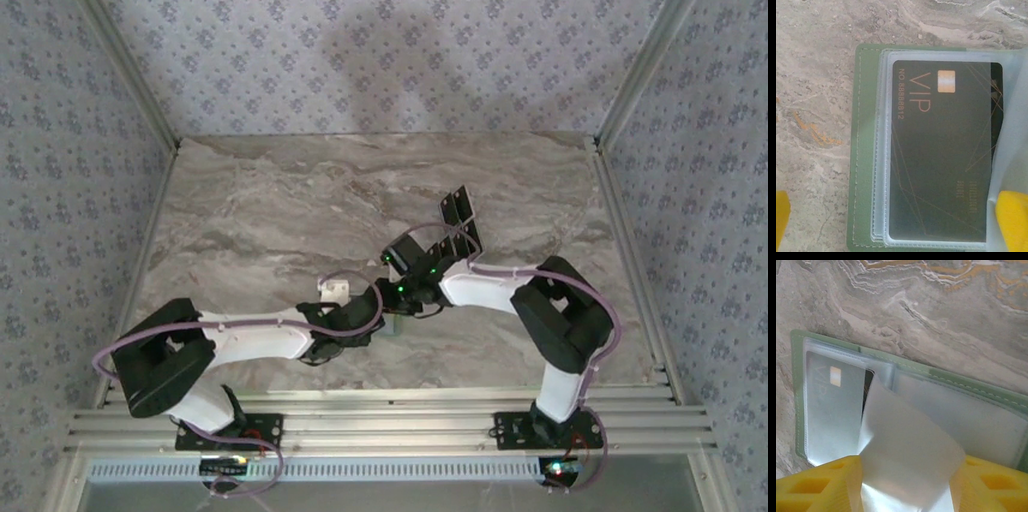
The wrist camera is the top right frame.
* **the card holder @ column 865, row 156 alignment move from the tool axis:** left by 0.013 m, then up by 0.013 m
